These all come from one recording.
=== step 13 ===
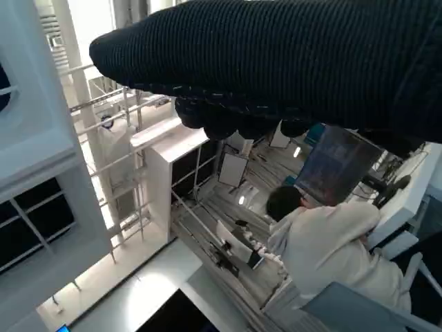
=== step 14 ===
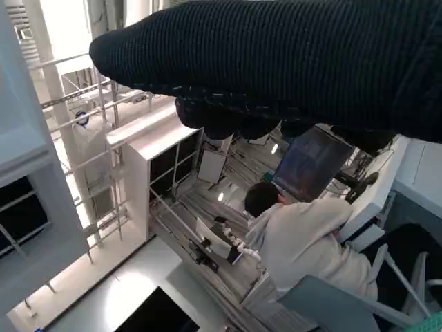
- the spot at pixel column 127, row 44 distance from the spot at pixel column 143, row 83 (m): 0.011
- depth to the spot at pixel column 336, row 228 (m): 1.064
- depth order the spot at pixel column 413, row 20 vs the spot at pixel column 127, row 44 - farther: spot at pixel column 127, row 44
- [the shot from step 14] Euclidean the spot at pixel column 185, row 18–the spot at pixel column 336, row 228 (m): 1.131
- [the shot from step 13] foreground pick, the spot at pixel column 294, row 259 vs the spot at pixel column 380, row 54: spot at pixel column 380, row 54
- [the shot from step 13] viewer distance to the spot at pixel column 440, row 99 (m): 0.048
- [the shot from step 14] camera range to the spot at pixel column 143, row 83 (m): 0.080
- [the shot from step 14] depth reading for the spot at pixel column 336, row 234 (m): 1.080
